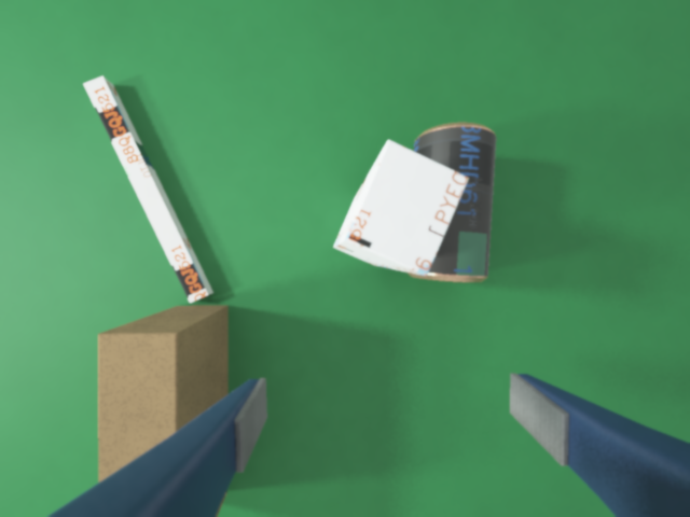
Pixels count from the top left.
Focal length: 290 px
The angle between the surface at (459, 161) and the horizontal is 14 degrees.
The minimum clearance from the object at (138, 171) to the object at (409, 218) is 0.119 m.
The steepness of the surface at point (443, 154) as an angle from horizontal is 35 degrees.
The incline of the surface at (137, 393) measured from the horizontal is 0 degrees.
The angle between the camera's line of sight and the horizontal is 86 degrees.
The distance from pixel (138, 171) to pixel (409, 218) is 0.244 m.
